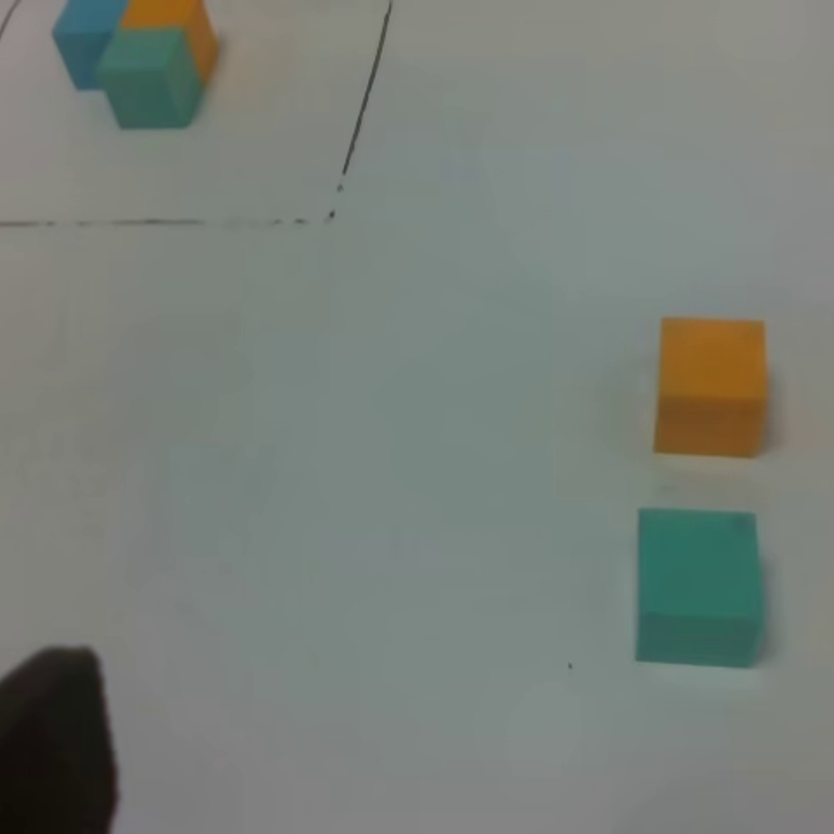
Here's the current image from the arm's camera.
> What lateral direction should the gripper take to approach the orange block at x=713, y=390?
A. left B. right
B
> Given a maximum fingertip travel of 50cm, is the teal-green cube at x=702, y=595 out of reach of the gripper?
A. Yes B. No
B
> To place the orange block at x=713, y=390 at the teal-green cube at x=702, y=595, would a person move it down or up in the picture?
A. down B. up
A
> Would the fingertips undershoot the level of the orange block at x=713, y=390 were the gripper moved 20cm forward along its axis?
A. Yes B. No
A
